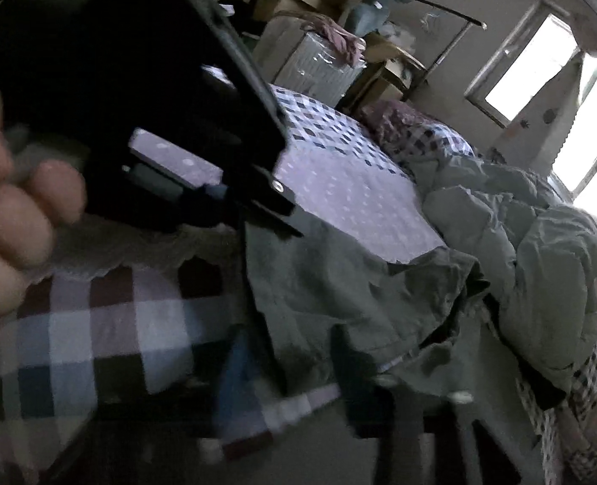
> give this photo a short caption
gripper holding fabric by a bed
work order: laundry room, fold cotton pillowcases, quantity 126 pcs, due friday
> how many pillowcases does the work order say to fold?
it says to fold 126 pcs.
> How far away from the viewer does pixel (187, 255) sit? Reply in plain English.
Relative to the camera, pixel (187, 255) sits at a depth of 0.134 m.
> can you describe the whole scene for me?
it's a dim, cluttered bedroom with a bed covered in checked and dotted fabric. a grey-green cloth hangs over the edge near a black gripper, and a puffy grey-green heap sits on the right. boxes and other stuff are piled at the back, with a bright window on the right.
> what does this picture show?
a dark gripper is at the edge of a bed with a piece of grey-green cloth hanging near its tip.
